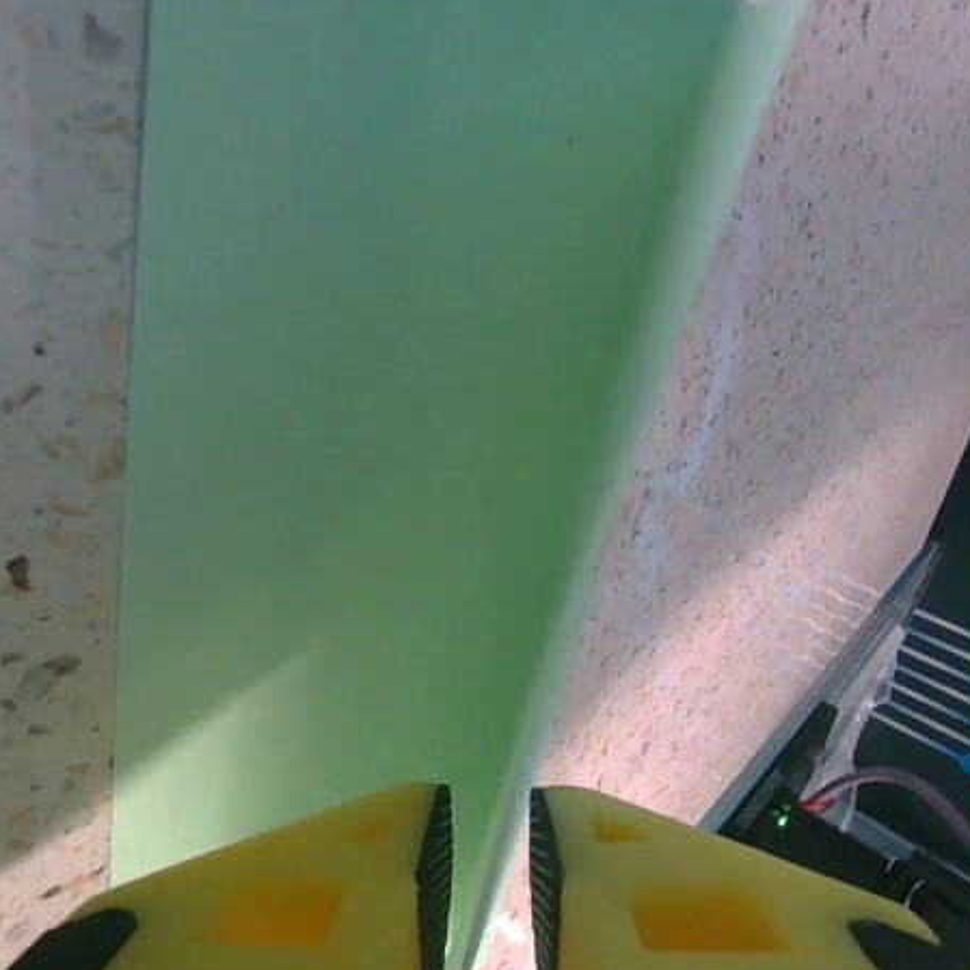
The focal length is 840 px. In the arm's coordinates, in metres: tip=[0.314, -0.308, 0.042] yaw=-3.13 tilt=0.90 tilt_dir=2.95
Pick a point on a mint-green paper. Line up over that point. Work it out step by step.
Mint-green paper: pixel (428, 217)
Where the gripper would land: (305, 686)
Offset right in the image ≈ 0.026 m
Offset up in the image ≈ 0.055 m
Image right, in the arm's axes = (cos(yaw), sin(yaw)) = (cos(-3.13), sin(-3.13)) = (-1.000, -0.012)
Image up, in the arm's axes = (-sin(yaw), cos(yaw)) = (0.012, -1.000)
Move = offset right * image right + offset up * image up = 0.026 * (-1.000, -0.012) + 0.055 * (0.012, -1.000) = (-0.025, -0.055) m
Goal = tip + move = (0.314, -0.308) + (-0.025, -0.055) = (0.289, -0.363) m
Length of the move = sqrt((-0.025)^2 + (-0.055)^2) = 0.060 m
Already lined up (within 0.02 m)? 0.060 >= 0.02, so no
